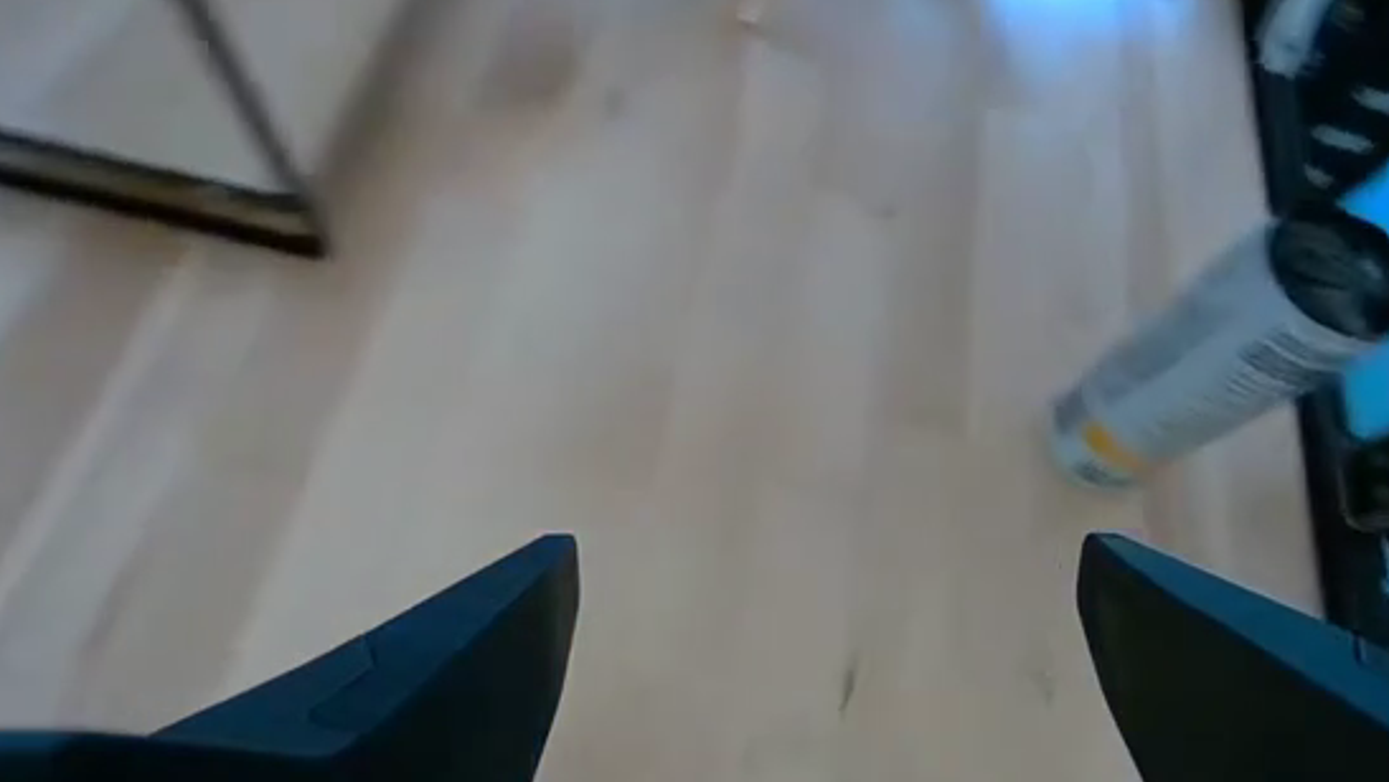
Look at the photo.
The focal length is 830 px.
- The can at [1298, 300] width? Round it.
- 5 cm
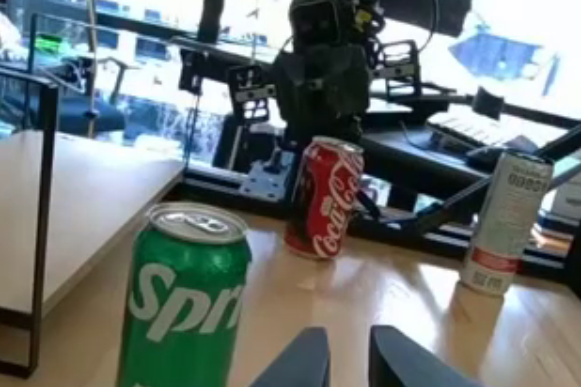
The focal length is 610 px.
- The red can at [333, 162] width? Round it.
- 6 cm
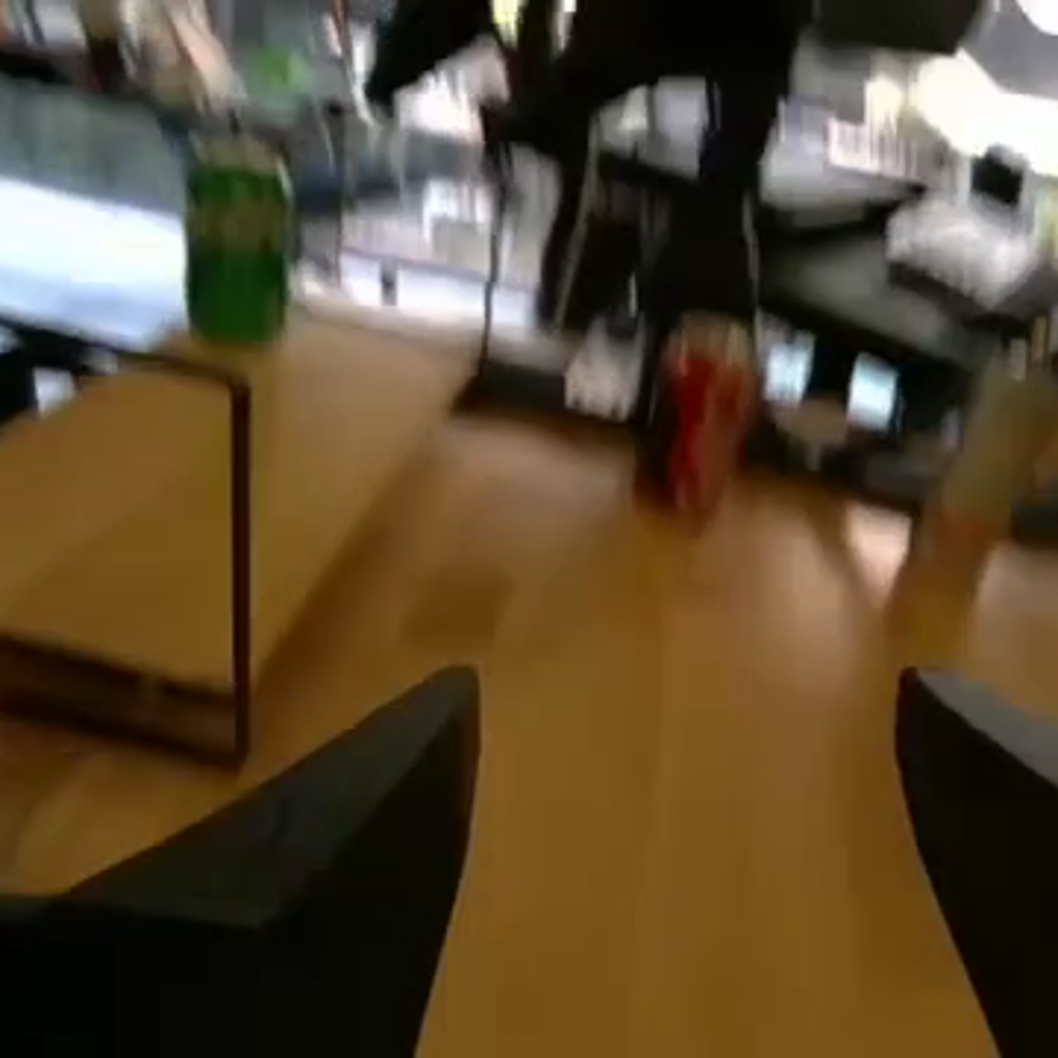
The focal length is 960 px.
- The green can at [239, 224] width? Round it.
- 6 cm
